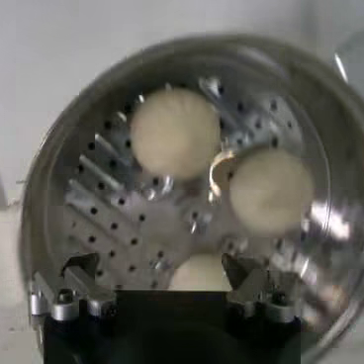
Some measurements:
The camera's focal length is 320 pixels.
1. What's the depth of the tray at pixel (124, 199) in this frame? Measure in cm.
It's about 30.0 centimetres away.
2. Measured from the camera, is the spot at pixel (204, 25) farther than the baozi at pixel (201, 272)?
Yes.
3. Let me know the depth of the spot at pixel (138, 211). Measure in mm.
305 millimetres from the camera.
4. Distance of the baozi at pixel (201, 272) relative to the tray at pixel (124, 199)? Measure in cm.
Looks like 9.8 centimetres.
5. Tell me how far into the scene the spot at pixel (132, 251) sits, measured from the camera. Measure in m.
Roughly 0.312 metres.
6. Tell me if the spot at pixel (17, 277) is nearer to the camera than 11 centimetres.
No.
